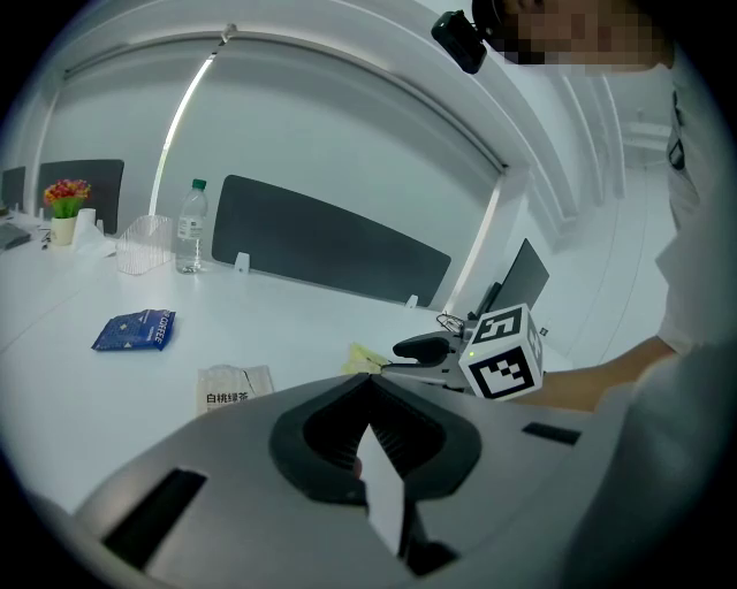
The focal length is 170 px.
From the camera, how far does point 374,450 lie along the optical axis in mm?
158

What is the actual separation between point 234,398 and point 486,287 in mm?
1173

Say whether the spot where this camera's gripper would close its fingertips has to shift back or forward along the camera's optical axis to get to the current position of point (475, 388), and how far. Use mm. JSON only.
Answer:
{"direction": "forward", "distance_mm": 32}

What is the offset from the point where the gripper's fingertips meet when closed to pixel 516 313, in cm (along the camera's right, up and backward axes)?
(14.5, 3.0, -3.7)

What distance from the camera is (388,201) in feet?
2.478

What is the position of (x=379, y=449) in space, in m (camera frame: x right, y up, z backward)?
(0.013, -0.185, -0.161)

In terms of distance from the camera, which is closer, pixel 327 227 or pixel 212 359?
pixel 212 359

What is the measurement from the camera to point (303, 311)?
379 millimetres

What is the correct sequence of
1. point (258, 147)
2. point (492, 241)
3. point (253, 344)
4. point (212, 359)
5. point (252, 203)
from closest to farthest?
point (212, 359), point (253, 344), point (252, 203), point (258, 147), point (492, 241)

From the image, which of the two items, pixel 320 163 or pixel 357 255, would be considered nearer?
pixel 357 255

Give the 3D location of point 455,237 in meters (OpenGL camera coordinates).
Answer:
(0.522, 0.321, -0.953)

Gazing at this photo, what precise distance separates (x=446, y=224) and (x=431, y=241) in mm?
135

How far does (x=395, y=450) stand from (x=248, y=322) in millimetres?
304

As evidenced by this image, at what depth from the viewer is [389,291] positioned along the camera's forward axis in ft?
2.028

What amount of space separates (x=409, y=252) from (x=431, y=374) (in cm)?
45.8

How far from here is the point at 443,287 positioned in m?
1.073

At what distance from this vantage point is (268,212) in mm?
392

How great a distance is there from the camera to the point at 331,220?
45.5 cm

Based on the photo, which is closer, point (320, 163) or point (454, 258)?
point (320, 163)

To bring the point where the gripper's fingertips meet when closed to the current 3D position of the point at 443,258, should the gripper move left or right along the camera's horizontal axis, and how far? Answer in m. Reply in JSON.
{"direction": "right", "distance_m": 0.286}

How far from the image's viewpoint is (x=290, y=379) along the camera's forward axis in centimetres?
21.0

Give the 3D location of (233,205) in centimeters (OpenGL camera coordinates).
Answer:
(-34.4, 21.9, -35.2)

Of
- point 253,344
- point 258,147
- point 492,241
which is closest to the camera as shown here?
point 253,344

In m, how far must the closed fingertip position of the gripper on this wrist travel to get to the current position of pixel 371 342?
0.262

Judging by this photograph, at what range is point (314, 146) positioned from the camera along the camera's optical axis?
571 mm

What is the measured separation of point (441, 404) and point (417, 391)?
0.71 inches

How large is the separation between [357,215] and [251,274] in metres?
0.344
